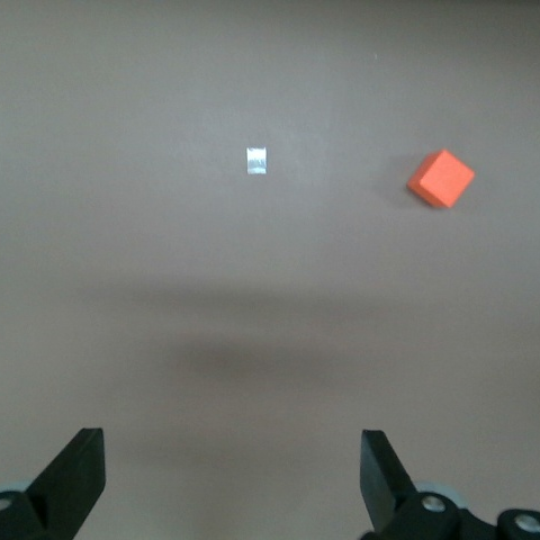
Prompt: will need to grip the orange-red cube, how wide is it
Response: approximately 5.8 centimeters

Prompt: Work out how far the orange-red cube is from the camera's viewpoint.
Response: approximately 51.6 centimeters

